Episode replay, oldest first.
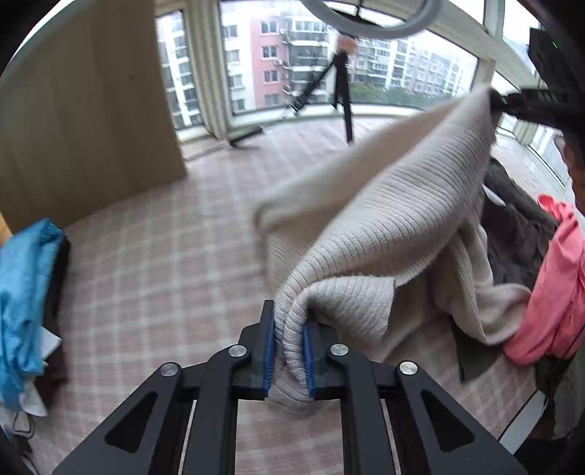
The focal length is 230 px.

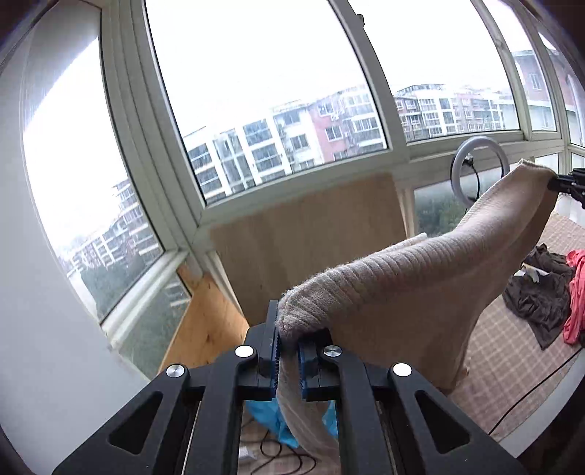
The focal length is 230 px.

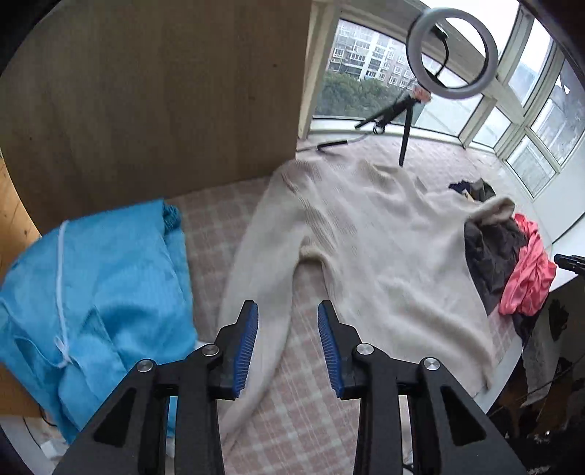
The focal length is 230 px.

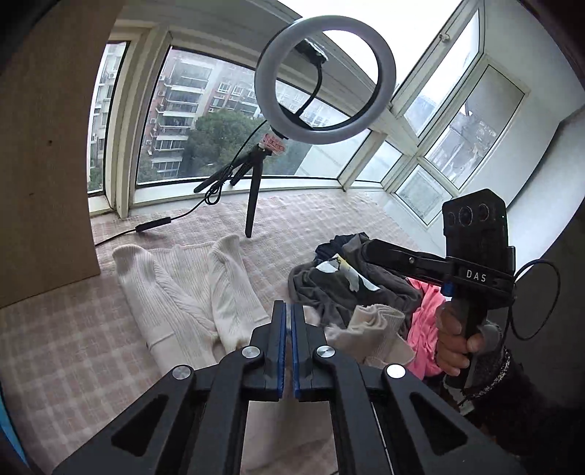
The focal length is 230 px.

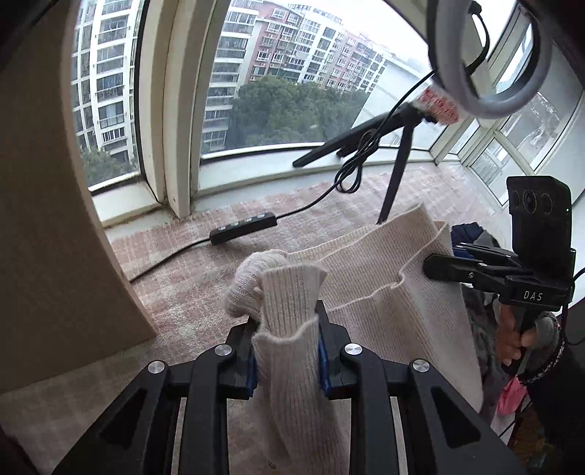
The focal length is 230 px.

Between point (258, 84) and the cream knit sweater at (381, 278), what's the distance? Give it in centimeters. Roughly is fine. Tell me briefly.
About 23 centimetres apart.
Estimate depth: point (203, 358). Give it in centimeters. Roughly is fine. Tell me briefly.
Maybe 7 centimetres.
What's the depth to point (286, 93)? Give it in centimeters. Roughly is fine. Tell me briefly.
I'd say 23 centimetres.
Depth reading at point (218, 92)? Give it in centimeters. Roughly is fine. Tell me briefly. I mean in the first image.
It's roughly 34 centimetres from the lens.
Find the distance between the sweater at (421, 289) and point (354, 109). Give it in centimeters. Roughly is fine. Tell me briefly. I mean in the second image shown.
Roughly 62 centimetres.
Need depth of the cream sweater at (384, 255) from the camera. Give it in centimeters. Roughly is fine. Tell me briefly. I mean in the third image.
About 36 centimetres from the camera.
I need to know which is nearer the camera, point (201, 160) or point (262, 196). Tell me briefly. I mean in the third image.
It looks like point (201, 160) is nearer.
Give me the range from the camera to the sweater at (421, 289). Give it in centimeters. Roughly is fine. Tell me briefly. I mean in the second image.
Maybe 11 centimetres.
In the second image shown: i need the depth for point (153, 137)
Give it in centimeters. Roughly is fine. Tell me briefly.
I'd say 50 centimetres.
